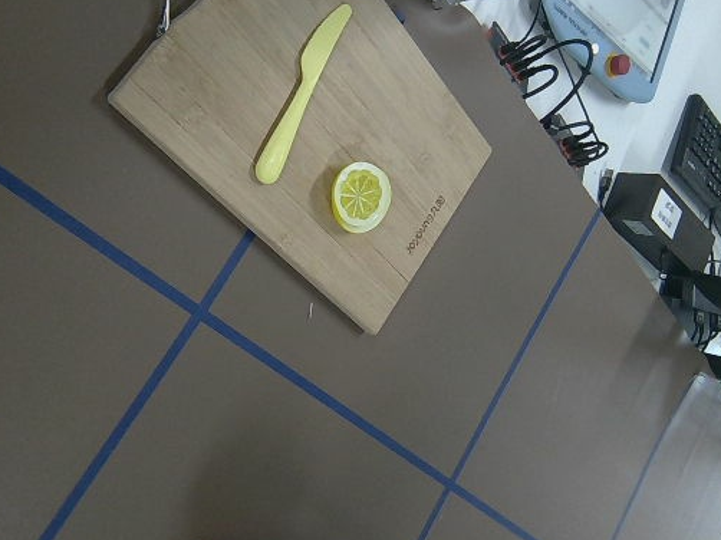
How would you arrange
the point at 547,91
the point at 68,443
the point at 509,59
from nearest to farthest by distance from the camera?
the point at 68,443, the point at 509,59, the point at 547,91

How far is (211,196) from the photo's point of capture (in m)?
0.541

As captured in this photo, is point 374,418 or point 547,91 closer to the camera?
point 374,418

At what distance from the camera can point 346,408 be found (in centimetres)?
66.5

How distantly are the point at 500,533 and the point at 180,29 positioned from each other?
69.7 centimetres

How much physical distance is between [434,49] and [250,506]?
1.547 ft

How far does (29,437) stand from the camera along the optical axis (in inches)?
18.93

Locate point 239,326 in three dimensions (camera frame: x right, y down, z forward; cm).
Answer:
(-10.5, 4.9, 57.6)

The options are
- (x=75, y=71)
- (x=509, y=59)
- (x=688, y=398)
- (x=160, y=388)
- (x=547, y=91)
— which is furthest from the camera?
(x=688, y=398)

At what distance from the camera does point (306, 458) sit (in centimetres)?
64.3

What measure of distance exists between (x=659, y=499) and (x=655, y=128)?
60.1 centimetres

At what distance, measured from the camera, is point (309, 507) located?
654 millimetres

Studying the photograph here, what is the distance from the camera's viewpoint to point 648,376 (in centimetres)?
101.8

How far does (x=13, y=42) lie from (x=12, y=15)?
1.8 centimetres

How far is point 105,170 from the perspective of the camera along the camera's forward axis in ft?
1.593

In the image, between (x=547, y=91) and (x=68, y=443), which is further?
(x=547, y=91)

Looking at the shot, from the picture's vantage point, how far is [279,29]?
542mm

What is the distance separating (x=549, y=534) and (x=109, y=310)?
0.692 m

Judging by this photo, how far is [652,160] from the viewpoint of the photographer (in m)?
1.132

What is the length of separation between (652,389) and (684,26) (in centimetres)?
60.3

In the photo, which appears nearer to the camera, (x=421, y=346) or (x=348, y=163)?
(x=348, y=163)

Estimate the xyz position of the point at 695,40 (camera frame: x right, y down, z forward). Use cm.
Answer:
(57.1, -39.1, 116.1)

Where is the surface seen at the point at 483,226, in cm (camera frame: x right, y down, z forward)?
(13.6, -4.9, 74.7)
